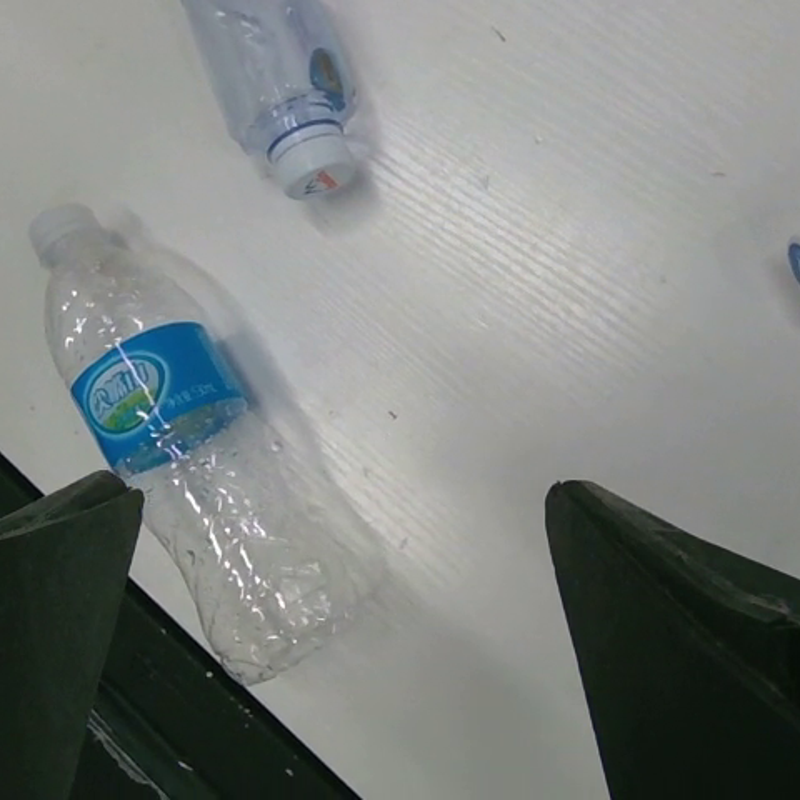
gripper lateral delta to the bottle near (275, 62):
1.2 inches to the left.
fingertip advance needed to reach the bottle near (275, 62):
8.5 inches.
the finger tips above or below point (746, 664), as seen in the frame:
Above.
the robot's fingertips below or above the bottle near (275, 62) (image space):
Below.
